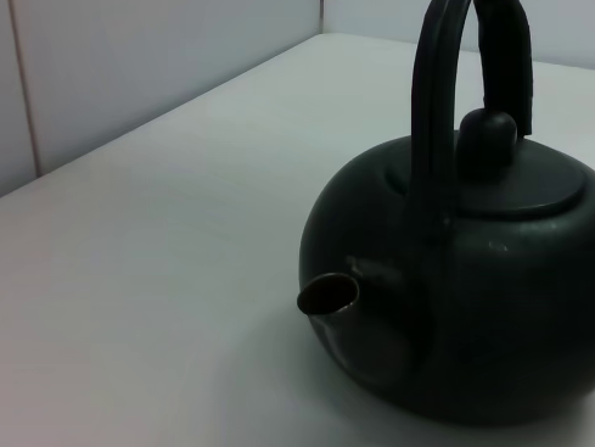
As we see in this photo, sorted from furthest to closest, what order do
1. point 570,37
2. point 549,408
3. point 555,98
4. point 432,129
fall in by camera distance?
point 570,37
point 555,98
point 549,408
point 432,129

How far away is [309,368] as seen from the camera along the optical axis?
31.1 centimetres

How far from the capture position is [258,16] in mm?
666

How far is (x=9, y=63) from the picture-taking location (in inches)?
17.06

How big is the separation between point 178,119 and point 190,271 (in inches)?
8.34

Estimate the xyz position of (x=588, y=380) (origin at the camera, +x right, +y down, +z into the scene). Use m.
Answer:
(0.102, 0.055, 0.259)

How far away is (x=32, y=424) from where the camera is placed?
28.2 centimetres

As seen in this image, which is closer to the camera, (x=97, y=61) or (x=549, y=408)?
(x=549, y=408)

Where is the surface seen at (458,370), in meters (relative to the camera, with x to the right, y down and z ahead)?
(0.054, 0.049, 0.246)

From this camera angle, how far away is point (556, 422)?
0.936 ft

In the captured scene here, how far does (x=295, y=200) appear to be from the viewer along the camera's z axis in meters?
0.447

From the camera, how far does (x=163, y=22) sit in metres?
0.548

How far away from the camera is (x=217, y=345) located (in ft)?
1.063

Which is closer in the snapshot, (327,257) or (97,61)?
(327,257)

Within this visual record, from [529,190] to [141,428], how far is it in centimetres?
16.7

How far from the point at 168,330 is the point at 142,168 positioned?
0.577 feet

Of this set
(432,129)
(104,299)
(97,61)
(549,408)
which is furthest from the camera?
(97,61)

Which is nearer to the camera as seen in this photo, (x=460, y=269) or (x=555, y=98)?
(x=460, y=269)

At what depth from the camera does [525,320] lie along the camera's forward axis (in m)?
0.242

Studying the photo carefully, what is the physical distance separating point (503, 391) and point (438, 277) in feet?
0.153

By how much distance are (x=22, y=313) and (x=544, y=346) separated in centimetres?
22.9

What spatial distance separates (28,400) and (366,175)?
0.518ft

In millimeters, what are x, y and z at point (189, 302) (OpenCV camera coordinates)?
(-51, 38, 352)
